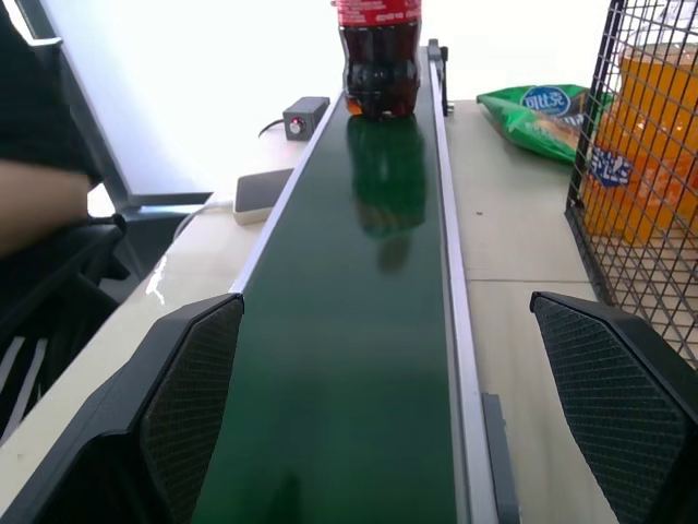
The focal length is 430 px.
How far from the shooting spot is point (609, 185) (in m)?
0.278

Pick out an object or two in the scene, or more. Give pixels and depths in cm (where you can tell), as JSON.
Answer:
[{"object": "cola bottle", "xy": [377, 54], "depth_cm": 32.9}, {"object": "conveyor", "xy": [359, 328]}]

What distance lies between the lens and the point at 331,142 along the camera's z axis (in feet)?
1.063

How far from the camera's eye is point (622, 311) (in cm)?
8.0

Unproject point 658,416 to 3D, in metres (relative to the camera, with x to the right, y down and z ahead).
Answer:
(0.045, 0.022, 0.061)

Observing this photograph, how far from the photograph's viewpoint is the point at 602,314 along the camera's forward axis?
3.07 inches

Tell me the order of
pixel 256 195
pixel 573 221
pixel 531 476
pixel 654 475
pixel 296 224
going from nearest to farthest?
pixel 654 475 < pixel 531 476 < pixel 296 224 < pixel 573 221 < pixel 256 195

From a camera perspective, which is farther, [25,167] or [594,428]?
[25,167]

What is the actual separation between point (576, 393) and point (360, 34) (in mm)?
313

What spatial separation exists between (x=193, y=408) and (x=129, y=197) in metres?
1.045

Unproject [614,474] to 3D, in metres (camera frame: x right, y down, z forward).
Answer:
(0.045, 0.035, 0.072)

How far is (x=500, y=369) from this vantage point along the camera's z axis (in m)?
0.225

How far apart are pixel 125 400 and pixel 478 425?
9.6 centimetres

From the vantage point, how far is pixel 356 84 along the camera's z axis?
347 millimetres

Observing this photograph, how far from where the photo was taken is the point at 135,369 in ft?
0.212

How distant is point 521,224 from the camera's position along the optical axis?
1.093ft

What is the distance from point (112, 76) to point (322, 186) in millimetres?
813

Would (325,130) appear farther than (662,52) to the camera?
Yes
